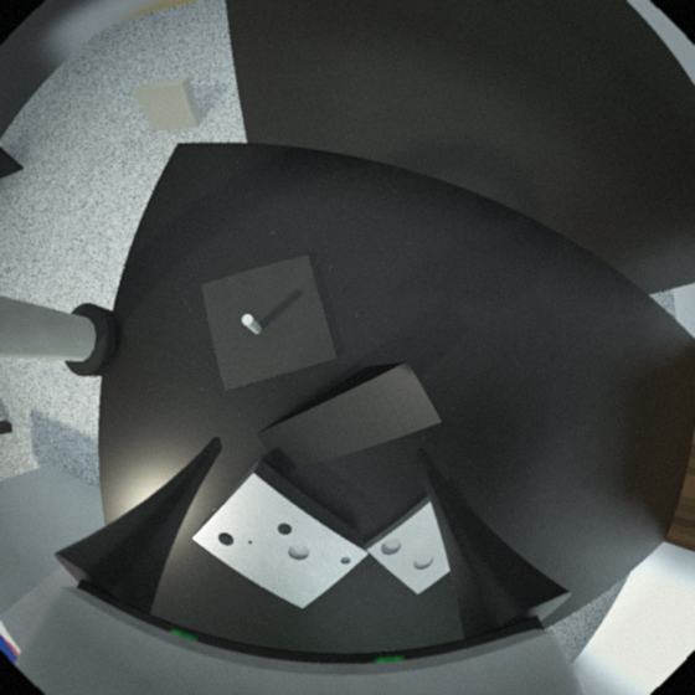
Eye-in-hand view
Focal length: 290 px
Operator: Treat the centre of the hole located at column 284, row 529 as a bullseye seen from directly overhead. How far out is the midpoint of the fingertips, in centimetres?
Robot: 12 cm.
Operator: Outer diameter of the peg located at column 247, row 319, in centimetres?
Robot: 1 cm.
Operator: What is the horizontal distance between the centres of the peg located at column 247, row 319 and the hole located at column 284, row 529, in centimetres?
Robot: 20 cm.
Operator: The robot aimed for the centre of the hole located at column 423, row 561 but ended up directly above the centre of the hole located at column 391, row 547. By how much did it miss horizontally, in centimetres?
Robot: 6 cm.
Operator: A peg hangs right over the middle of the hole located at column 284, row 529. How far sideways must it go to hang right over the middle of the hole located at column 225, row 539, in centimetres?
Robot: 6 cm.
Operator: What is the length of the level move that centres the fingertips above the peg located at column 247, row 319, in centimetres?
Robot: 9 cm.
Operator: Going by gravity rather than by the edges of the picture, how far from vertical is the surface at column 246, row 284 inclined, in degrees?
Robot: 90 deg.
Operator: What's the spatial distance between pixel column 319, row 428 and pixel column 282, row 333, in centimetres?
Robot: 10 cm.
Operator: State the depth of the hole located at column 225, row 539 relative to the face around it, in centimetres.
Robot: 2 cm.
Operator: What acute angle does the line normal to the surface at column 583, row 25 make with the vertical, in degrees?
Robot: 90 deg.
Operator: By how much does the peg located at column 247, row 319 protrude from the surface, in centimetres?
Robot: 5 cm.
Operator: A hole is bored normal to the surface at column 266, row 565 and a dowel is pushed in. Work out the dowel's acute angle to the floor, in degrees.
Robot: 90 deg.
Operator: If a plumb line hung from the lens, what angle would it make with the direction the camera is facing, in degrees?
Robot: 10 deg.
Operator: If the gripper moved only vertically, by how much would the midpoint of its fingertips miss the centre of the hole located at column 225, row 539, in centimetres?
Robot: 16 cm.
